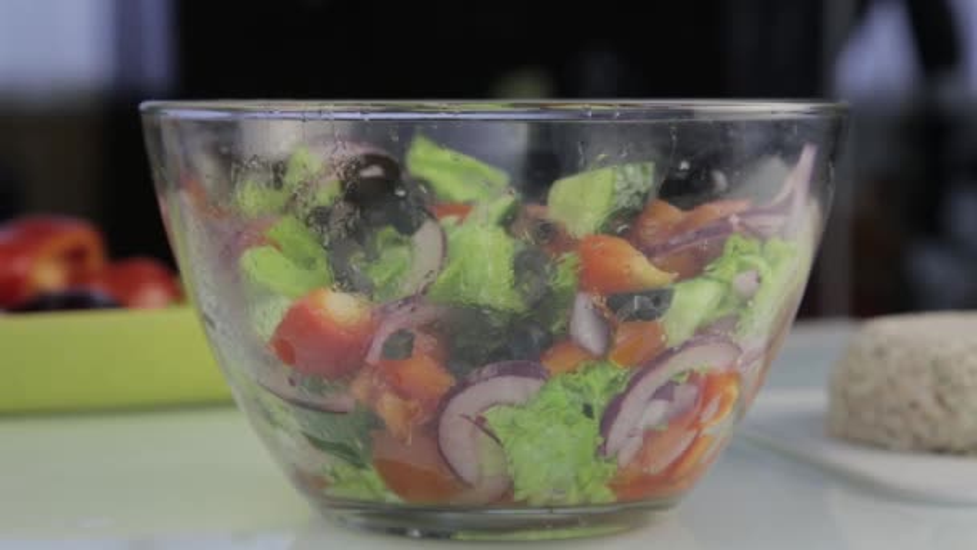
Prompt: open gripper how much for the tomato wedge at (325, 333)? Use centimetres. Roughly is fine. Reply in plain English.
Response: Just about 3 cm.

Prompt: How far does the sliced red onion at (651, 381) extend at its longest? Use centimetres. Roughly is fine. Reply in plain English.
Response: 5 cm or so.

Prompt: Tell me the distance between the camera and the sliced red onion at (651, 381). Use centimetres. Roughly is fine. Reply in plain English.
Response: About 83 cm from the camera.

